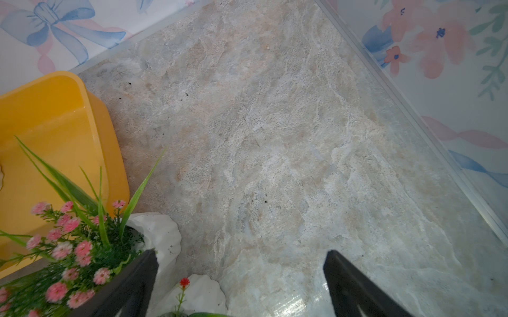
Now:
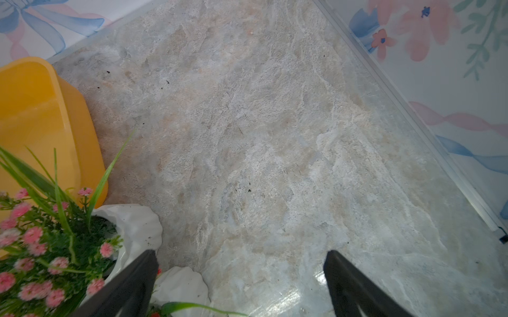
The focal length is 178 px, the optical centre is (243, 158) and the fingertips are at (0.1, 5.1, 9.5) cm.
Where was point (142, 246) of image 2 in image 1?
[165, 255]
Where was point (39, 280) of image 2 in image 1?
[82, 288]
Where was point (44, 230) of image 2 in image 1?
[92, 244]
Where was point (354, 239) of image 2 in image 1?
[369, 253]
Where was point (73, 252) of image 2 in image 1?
[111, 262]
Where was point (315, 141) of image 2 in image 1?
[330, 155]
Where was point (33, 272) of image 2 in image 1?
[78, 281]
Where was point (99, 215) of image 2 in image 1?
[128, 225]
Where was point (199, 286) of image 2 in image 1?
[218, 295]
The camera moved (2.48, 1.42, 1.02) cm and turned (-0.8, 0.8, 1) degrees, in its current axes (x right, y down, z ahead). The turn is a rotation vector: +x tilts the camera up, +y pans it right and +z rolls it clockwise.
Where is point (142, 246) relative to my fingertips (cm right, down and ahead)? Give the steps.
Same point in image 1: (165, 255)
Lens distortion: small
Without the rotation = (165, 255) rotated by (0.8, -0.8, -1) degrees = (164, 254)
Disparity in x = 164 - 142 = 22 px
Pixels from centre = 164 - 243 = -79 px
Depth = (focal length * move right - pixels from centre * move ahead) / disparity = (178 * 2.48 - (-79) * 1.02) / 22 = (441.44 - (-80.58)) / 22 = 522.02 / 22 = 23.7 cm
Right of the camera ≈ -13.4 cm
Down from the camera ≈ 10.9 cm
Offset = (right, down, depth) - fingertips = (-13.4, 10.9, 23.7) - (0.1, 5.1, 9.5) = (-13.5, 5.8, 14.2) cm
Between the fingers? no
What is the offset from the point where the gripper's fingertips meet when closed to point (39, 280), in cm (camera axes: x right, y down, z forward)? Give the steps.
Same point in image 1: (82, 288)
Lens distortion: small
Without the rotation = (82, 288) rotated by (0.8, -0.8, -1) degrees = (81, 289)
Disparity in x = 81 - 39 = 42 px
Pixels from centre = 81 - 243 = -162 px
Depth = (focal length * move right - pixels from centre * move ahead) / disparity = (178 * 2.48 - (-162) * 1.02) / 42 = (441.44 - (-165.24)) / 42 = 606.68 / 42 = 14.4 cm
Right of the camera ≈ -16.5 cm
Down from the camera ≈ 9.3 cm
Offset = (right, down, depth) - fingertips = (-16.5, 9.3, 14.4) - (0.1, 5.1, 9.5) = (-16.6, 4.2, 4.9) cm
Between the fingers? no
